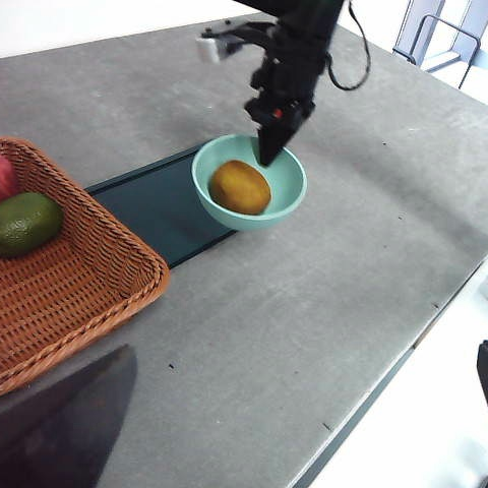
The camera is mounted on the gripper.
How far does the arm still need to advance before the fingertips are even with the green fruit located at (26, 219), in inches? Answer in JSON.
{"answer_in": 13.1}

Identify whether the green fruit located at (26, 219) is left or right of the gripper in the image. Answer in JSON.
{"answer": "left"}

